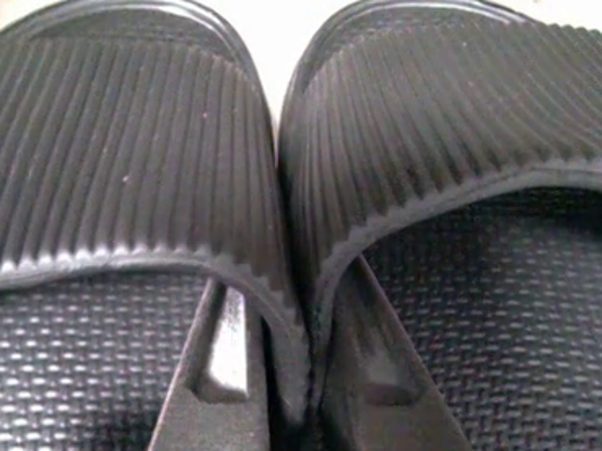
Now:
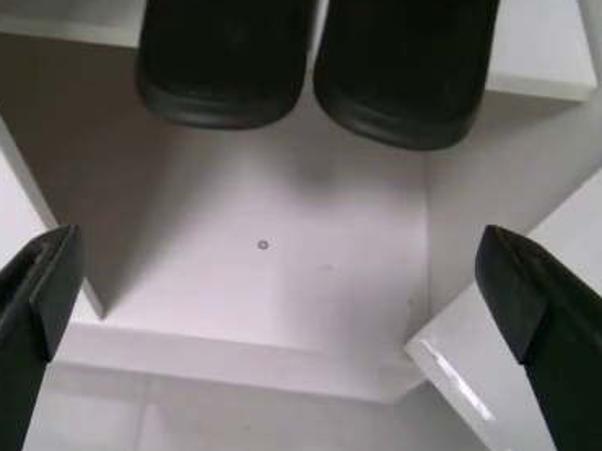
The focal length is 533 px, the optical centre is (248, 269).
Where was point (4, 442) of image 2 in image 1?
on the gripper
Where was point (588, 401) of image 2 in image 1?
on the gripper
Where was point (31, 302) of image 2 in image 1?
on the gripper
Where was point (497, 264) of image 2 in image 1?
on the gripper
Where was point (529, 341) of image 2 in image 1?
on the gripper
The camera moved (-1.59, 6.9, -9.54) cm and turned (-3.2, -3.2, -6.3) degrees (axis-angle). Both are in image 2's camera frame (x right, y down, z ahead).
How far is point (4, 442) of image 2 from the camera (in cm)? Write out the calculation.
Same point in image 1: it moves with the camera, so can't triangulate
Depth by eye ≈ 8.9 cm
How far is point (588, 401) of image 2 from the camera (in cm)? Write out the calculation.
Same point in image 1: it moves with the camera, so can't triangulate
Depth by eye ≈ 8.9 cm
